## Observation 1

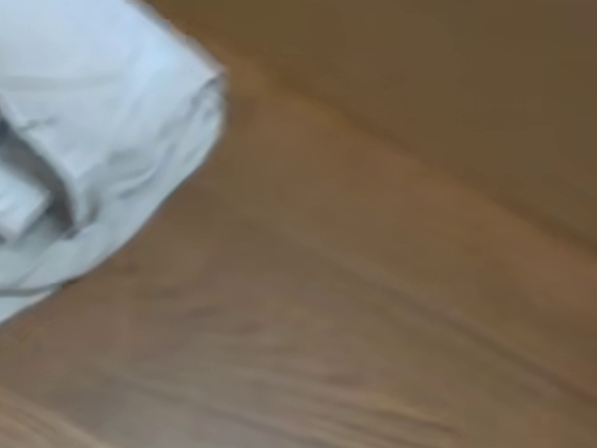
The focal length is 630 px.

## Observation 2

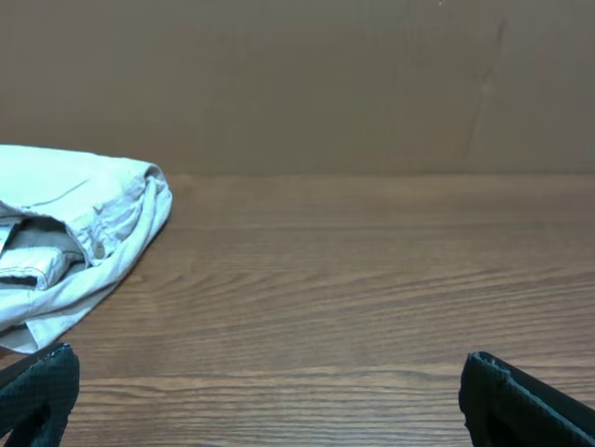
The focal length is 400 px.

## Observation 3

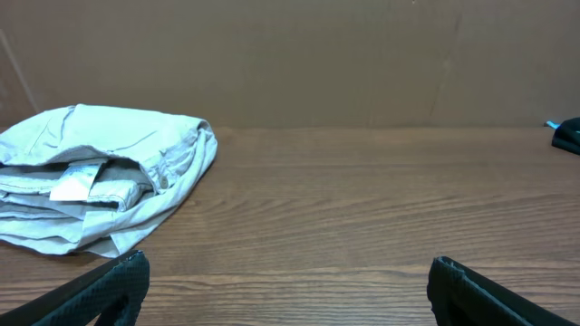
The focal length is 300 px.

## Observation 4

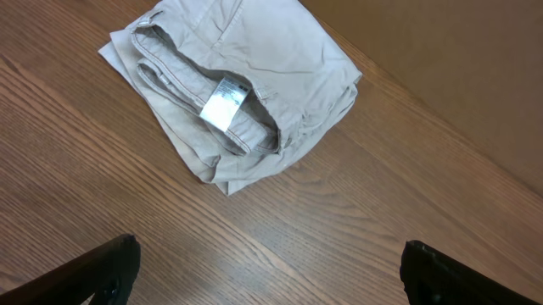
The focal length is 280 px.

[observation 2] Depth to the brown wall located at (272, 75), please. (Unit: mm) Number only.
551
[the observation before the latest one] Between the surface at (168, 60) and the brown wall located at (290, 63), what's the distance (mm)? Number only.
226
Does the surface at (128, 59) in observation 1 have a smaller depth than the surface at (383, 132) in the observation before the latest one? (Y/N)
Y
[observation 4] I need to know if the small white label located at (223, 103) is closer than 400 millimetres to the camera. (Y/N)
Y
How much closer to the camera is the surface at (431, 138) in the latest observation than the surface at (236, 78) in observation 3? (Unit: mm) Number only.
75
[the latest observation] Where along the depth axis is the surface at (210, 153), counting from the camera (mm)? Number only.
350
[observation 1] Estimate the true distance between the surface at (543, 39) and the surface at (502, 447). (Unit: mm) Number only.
310
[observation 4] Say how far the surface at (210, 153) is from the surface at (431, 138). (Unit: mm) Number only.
390
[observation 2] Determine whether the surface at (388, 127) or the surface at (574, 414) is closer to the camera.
surface at (574, 414)
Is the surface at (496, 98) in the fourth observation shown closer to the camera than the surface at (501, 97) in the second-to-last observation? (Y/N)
Y
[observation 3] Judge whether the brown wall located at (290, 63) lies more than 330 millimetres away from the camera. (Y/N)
Y
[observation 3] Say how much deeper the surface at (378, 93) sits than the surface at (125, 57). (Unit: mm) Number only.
80
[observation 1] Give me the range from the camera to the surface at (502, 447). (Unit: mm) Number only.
497
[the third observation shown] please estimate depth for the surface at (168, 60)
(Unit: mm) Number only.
537
